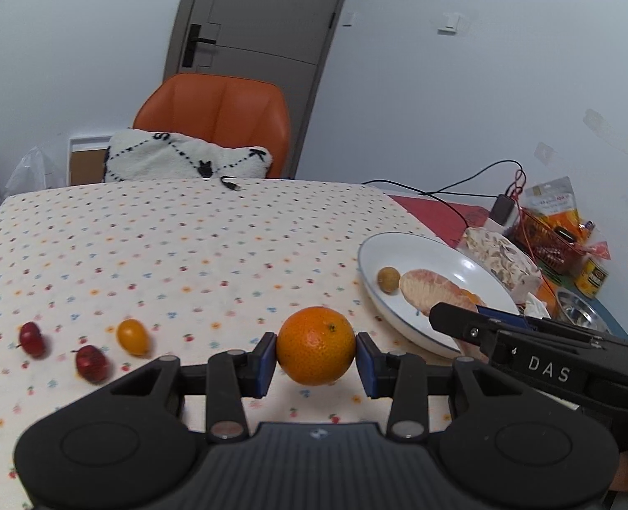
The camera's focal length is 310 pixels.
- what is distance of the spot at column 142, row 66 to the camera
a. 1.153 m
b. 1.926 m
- a.
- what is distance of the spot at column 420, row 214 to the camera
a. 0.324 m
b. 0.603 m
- b.
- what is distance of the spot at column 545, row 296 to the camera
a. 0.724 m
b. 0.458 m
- b.
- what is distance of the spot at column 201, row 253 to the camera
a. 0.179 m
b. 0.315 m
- b.
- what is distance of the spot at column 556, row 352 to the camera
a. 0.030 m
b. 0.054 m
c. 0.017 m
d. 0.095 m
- d.
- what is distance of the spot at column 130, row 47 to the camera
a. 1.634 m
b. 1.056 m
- b.
